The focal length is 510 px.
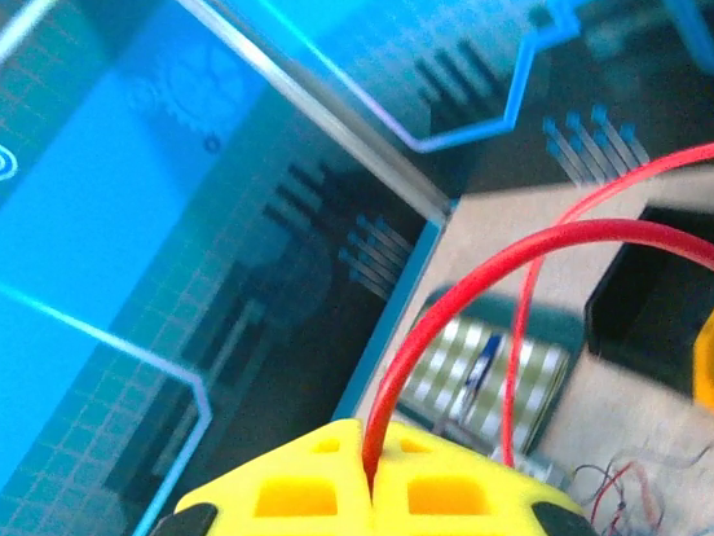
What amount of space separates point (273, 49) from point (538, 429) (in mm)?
684

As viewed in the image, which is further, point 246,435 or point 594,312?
point 246,435

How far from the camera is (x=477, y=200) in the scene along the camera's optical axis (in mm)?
931

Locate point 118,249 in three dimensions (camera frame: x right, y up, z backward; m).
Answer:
(-0.340, 0.027, -0.724)

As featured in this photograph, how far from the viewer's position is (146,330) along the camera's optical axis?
746 mm

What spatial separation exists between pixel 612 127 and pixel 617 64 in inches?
3.97

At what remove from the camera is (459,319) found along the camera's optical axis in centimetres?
78.0

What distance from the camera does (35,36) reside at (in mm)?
663

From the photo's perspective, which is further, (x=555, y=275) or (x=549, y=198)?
(x=549, y=198)

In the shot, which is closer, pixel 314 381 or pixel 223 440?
pixel 223 440

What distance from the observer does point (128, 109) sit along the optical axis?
2.387ft

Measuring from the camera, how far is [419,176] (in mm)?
970

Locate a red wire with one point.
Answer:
[596, 231]

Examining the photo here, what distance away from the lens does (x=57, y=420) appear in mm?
688

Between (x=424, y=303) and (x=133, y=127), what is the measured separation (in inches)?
20.79

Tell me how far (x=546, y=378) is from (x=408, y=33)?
0.476 m

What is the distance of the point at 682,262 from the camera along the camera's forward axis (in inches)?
22.32

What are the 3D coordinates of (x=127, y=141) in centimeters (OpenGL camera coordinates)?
(-33.0, 18.2, -72.7)
